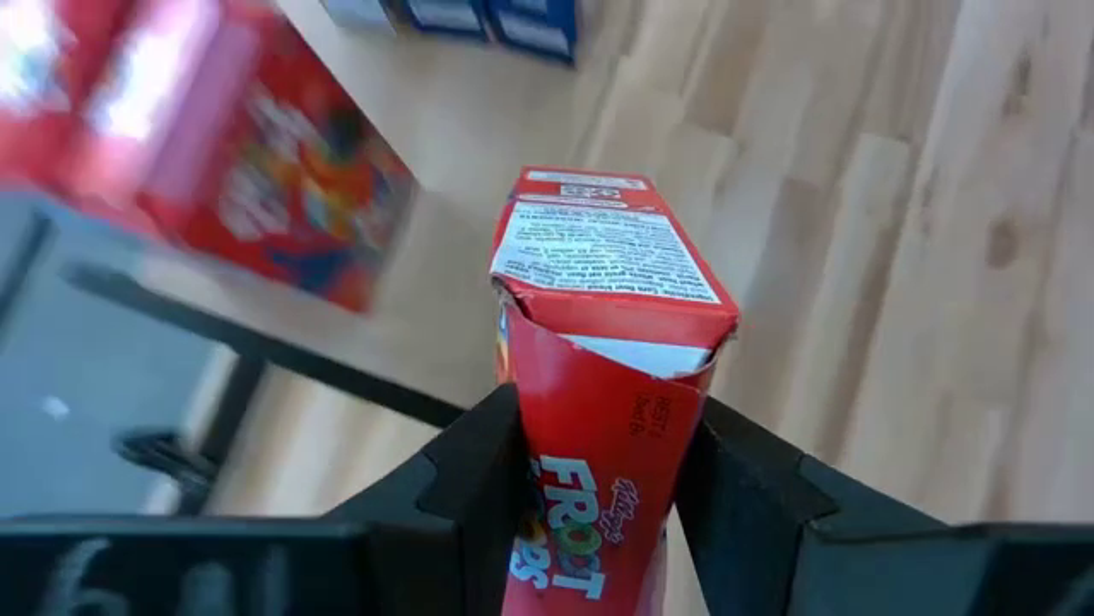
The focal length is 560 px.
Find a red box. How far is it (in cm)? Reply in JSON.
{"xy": [233, 151], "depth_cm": 15.8}
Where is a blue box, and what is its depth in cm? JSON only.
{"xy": [537, 28], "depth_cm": 25.2}
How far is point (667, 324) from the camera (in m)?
0.076
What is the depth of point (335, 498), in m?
0.400
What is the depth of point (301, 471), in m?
0.406
